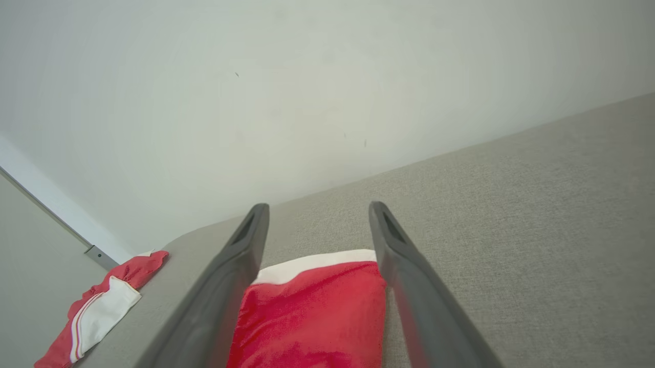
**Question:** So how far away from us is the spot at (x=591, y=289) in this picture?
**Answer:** About 0.154 m.

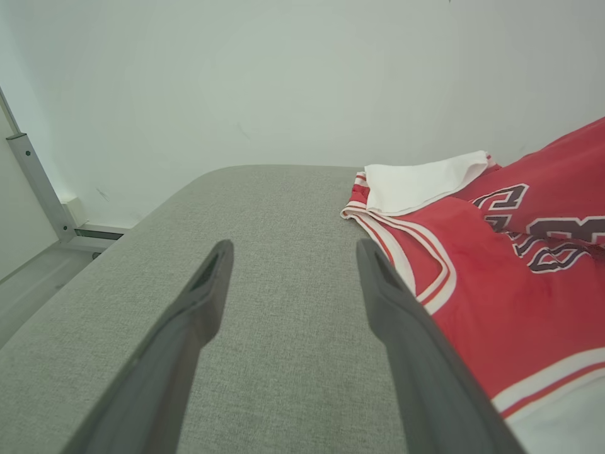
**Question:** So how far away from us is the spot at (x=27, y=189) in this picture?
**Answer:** About 0.758 m.

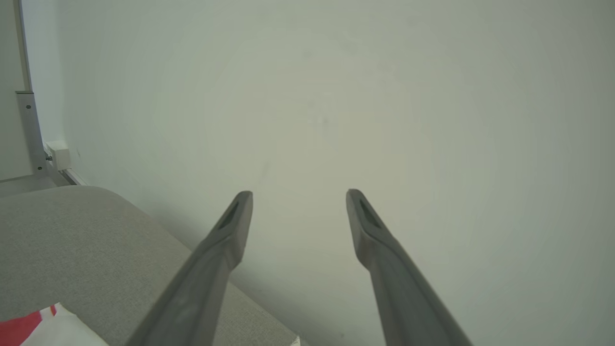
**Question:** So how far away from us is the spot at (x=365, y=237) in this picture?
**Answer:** About 0.085 m.

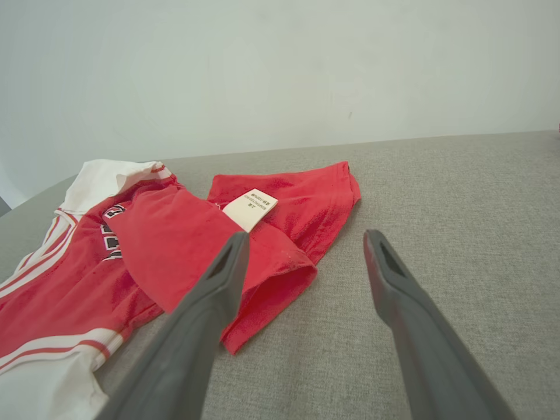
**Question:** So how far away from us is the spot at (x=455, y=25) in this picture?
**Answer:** About 0.427 m.

